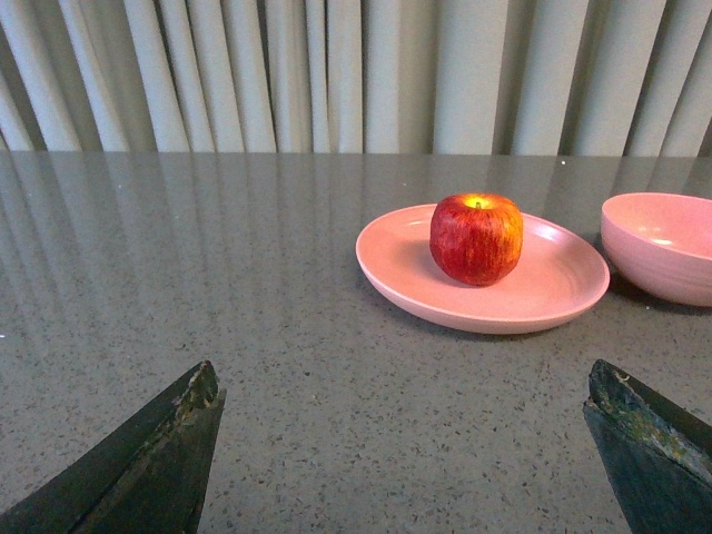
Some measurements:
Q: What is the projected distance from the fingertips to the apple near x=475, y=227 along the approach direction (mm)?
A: 211 millimeters
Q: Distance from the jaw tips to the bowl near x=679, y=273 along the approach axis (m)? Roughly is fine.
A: 0.18 meters
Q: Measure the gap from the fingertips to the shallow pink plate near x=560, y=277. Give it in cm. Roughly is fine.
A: 30 centimeters
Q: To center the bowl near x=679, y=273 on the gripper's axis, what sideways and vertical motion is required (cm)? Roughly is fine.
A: right 21 centimeters, down 8 centimeters
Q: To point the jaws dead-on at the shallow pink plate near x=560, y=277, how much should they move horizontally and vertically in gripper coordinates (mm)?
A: right 156 millimeters, down 111 millimeters
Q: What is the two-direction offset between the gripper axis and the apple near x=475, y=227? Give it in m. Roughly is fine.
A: right 0.08 meters, down 0.06 meters
